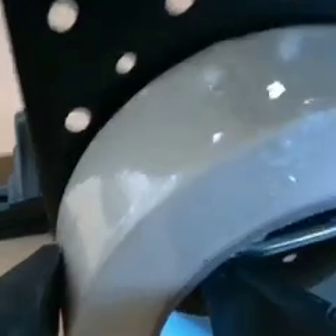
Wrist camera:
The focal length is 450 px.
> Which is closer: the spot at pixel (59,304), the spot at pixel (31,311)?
spot at pixel (31,311)
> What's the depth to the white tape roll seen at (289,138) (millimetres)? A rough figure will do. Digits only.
79
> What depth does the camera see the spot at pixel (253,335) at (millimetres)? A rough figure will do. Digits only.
81
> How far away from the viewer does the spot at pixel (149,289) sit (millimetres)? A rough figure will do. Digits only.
86
